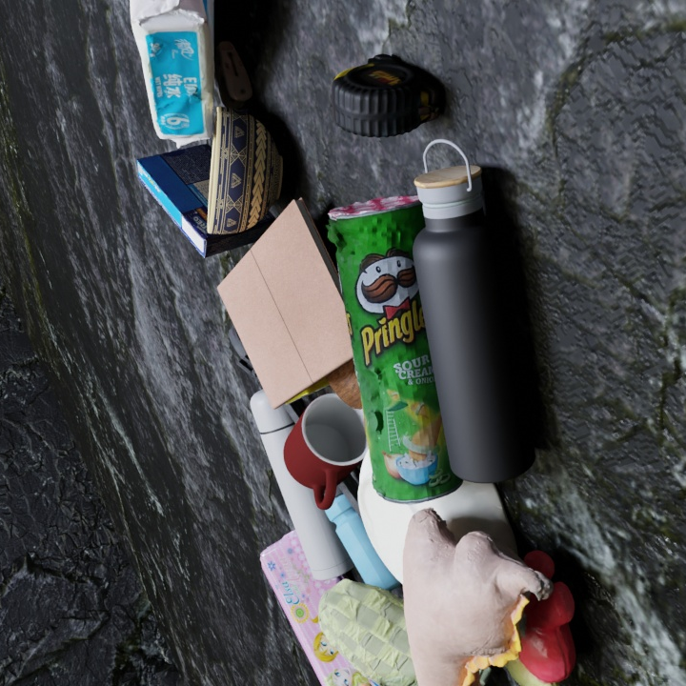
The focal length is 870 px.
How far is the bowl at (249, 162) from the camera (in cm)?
79.4
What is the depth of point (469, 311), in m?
0.55
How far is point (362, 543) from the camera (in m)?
0.90
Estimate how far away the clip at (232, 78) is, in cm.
79.8
